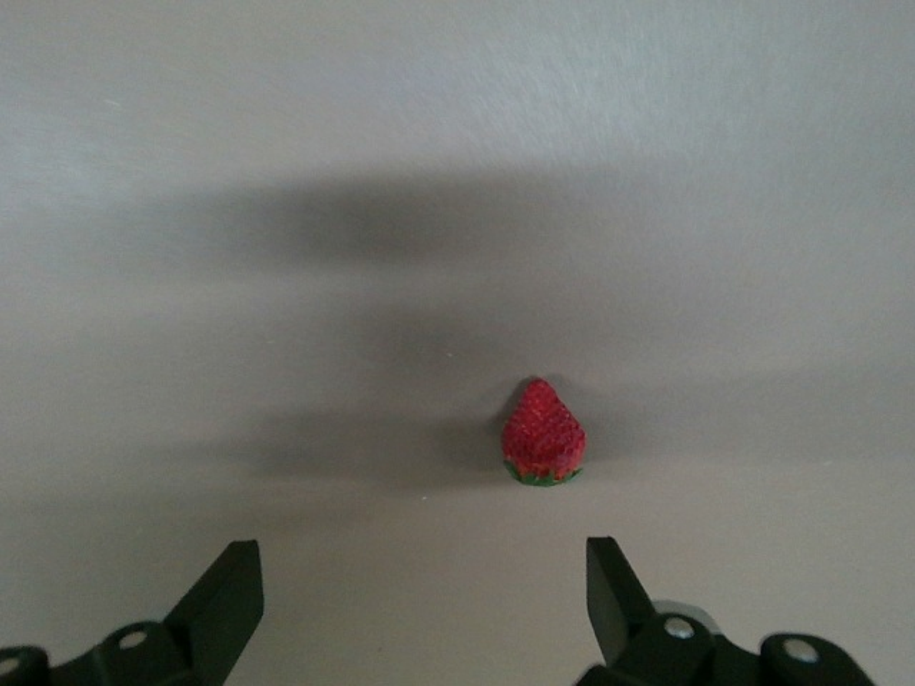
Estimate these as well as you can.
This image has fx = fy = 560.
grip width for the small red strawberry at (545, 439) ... 3.1cm
